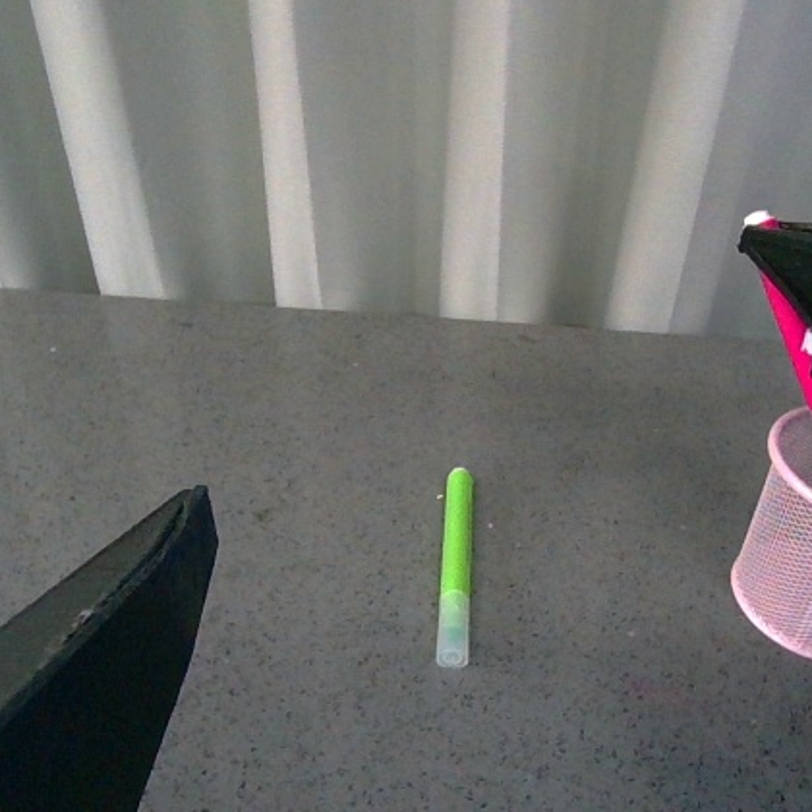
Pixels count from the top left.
- How far to the side of the end effector does the green marker located at column 459, row 493 lie in mm?
= 2 left
- In this picture, how far from the camera is the green marker located at column 459, row 493 in mm?
= 462
